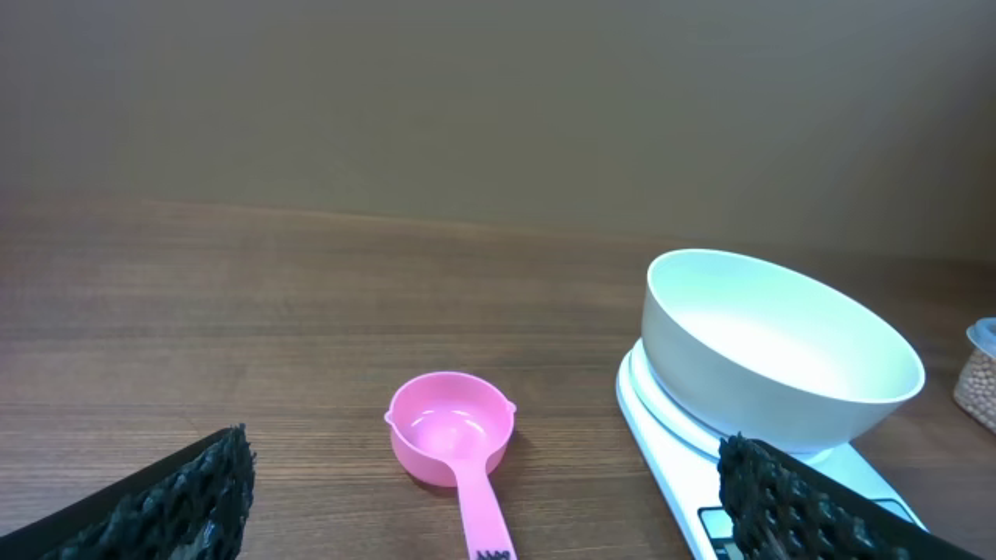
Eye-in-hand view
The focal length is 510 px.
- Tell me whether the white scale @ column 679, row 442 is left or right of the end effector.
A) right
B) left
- A
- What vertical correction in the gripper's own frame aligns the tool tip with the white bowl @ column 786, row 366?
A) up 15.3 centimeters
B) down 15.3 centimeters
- B
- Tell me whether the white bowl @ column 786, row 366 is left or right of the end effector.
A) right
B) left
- A
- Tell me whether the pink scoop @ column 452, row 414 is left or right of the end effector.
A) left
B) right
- A
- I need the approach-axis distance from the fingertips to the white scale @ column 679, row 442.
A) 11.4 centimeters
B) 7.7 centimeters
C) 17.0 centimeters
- C
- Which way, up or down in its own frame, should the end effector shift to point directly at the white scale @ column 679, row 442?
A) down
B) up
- A
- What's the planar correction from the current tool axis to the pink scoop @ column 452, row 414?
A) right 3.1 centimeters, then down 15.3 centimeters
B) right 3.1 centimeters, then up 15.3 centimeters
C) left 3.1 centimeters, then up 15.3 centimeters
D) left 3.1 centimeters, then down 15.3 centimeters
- D
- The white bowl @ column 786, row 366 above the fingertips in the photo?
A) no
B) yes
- B
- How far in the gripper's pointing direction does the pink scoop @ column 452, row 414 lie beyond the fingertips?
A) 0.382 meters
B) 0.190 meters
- B
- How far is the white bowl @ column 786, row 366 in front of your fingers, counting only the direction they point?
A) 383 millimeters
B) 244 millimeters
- B
